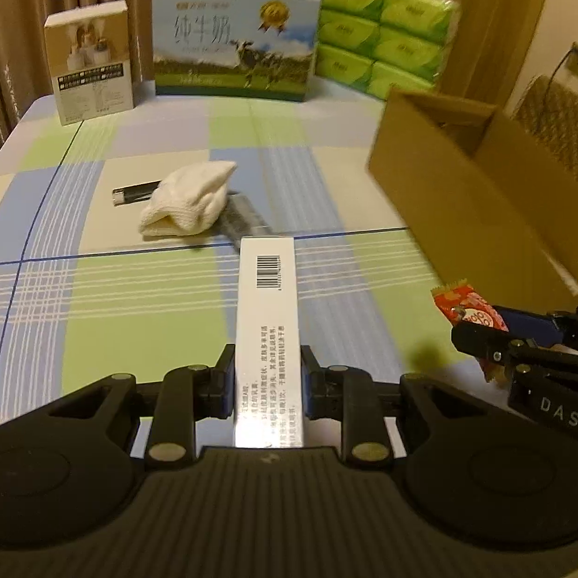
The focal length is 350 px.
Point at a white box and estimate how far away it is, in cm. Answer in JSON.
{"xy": [269, 416], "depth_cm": 12.0}
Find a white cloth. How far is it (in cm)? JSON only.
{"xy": [189, 198], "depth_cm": 32.1}
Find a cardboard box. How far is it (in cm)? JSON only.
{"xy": [494, 212], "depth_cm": 25.7}
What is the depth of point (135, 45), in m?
1.117
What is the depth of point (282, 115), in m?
0.546
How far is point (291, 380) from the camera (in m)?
0.127
